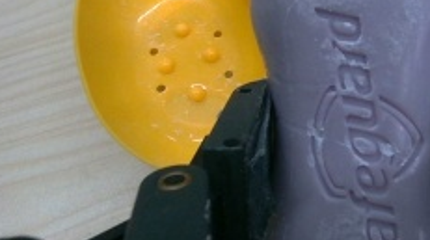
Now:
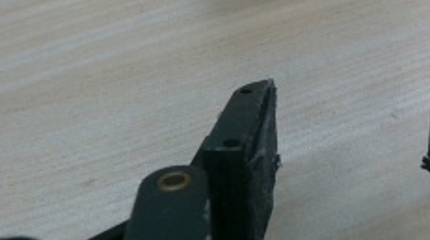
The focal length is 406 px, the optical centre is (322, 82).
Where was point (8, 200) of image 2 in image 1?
out of view
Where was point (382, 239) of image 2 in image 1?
out of view
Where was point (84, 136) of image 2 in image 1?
out of view
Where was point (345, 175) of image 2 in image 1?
out of view
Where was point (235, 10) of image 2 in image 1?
out of view
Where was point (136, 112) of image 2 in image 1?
out of view
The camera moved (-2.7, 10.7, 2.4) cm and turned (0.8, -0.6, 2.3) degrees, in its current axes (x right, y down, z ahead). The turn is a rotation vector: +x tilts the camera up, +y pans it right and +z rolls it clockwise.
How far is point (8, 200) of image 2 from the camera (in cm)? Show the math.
Match in image 1: out of view, so can't triangulate
Estimated depth ≈ 12.1 cm
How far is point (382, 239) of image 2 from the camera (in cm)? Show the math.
Match in image 1: out of view, so can't triangulate
Estimated depth ≈ 12.4 cm
